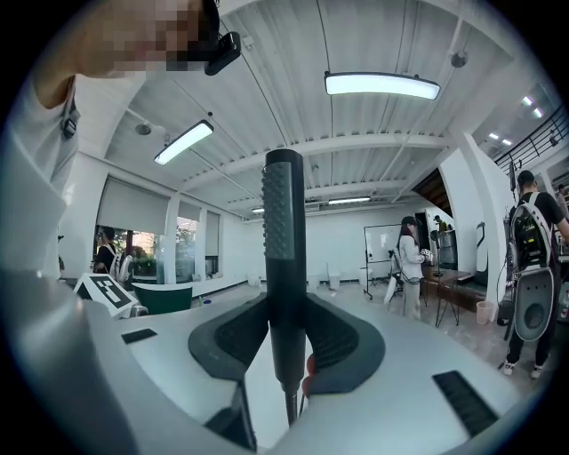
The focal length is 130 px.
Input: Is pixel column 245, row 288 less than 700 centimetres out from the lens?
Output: yes
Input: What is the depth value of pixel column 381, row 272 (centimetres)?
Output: roughly 363.7 centimetres
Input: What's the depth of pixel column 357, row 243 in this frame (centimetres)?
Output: roughly 437.9 centimetres
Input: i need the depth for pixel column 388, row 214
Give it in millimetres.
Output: roughly 4169 millimetres
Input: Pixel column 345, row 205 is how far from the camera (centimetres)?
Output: roughly 471.1 centimetres
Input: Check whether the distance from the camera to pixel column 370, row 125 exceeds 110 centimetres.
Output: yes
